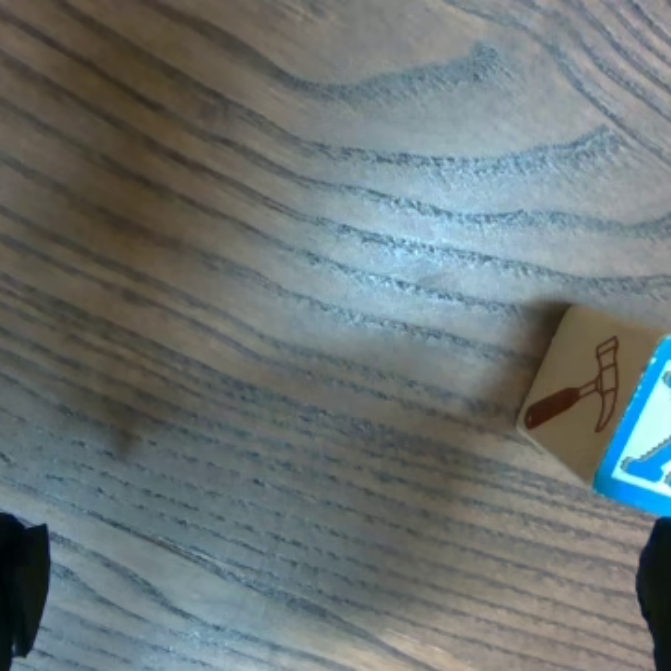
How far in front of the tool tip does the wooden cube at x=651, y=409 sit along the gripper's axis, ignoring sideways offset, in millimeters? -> The approach depth from the fingertips to the wooden cube at x=651, y=409 is about 18 millimeters.
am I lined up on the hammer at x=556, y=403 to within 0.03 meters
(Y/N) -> N
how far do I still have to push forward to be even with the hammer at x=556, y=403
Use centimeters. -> Only counting the approach direction, the hammer at x=556, y=403 is forward of the fingertip plane by 3.4 centimeters.
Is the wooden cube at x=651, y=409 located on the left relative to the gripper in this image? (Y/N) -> N
